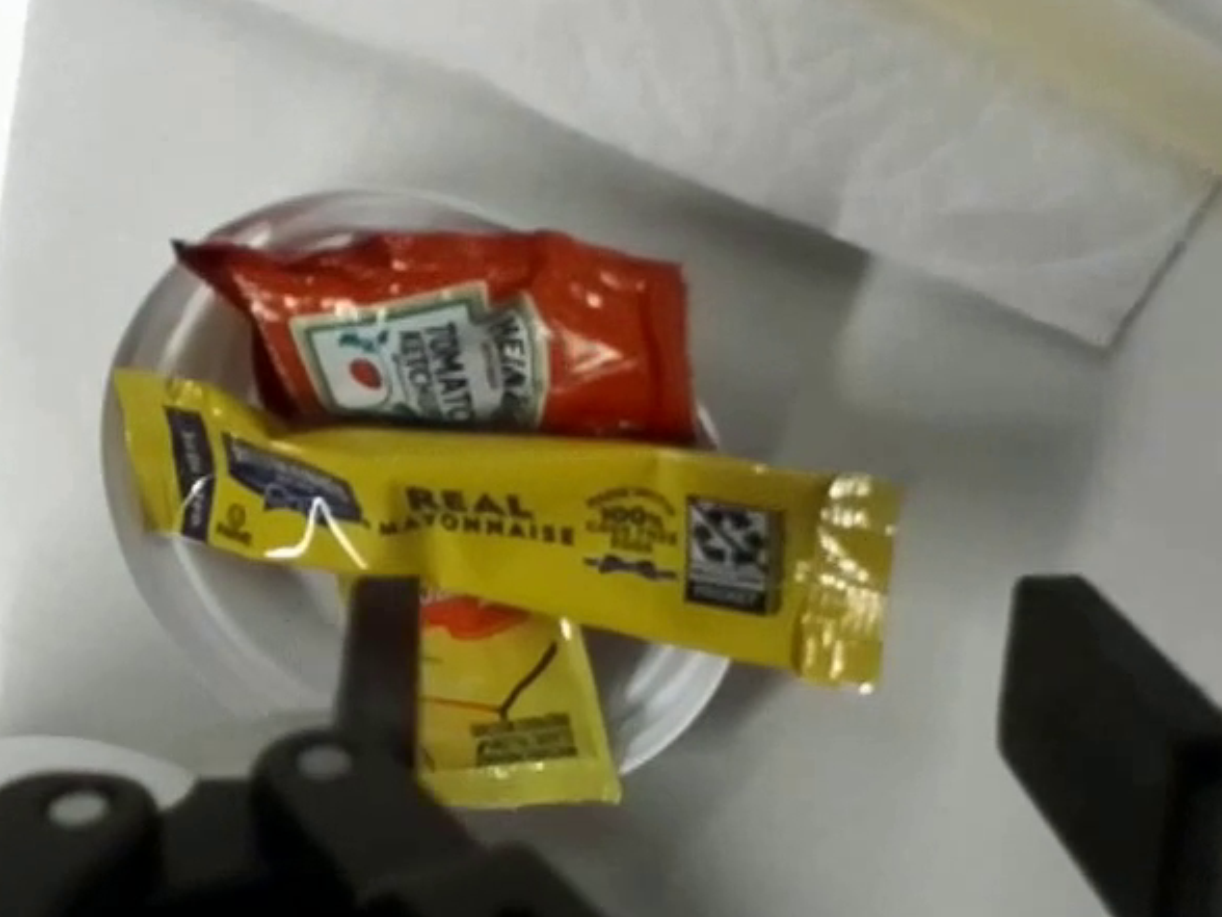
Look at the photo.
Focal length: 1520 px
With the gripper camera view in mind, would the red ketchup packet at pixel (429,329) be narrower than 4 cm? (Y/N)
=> Y
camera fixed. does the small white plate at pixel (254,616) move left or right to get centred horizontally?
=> right
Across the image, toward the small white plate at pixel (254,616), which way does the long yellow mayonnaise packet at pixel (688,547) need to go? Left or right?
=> left
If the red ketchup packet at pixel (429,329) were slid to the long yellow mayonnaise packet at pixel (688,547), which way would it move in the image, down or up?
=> down
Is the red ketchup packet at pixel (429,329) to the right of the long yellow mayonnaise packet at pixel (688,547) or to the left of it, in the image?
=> left
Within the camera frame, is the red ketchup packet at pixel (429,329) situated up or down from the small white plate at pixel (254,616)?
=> up
